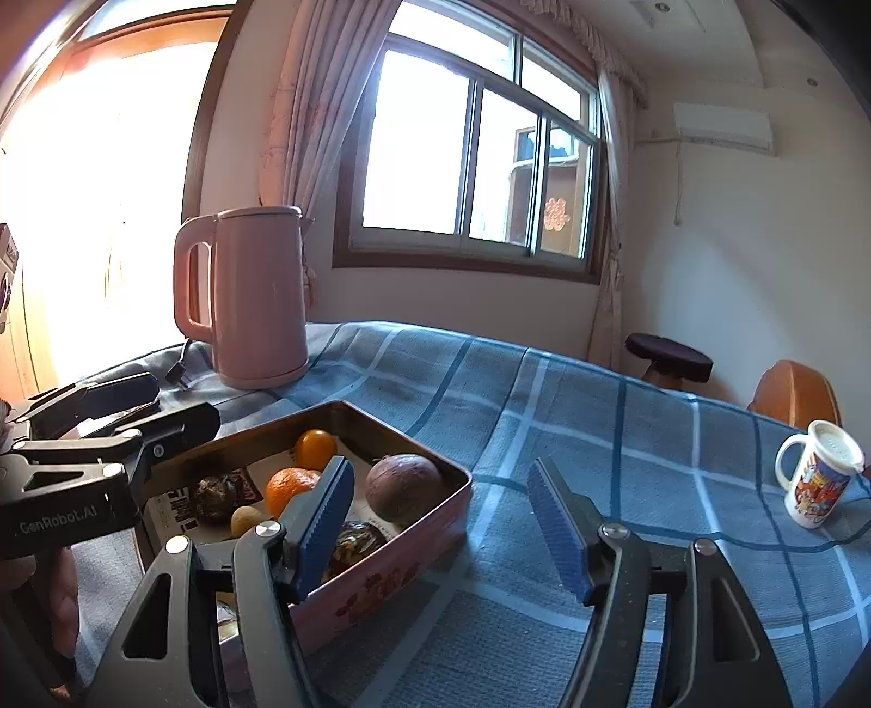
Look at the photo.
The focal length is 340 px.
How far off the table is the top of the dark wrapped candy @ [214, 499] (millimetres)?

Its top is 28 mm up.

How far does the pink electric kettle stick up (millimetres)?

It's 198 mm tall.

